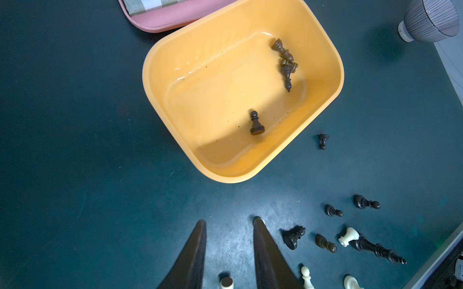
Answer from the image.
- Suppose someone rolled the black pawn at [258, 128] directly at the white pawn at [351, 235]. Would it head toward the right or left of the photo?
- right
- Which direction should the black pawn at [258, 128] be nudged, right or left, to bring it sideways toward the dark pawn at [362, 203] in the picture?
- right
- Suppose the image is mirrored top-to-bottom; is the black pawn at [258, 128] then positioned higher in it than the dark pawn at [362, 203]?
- no
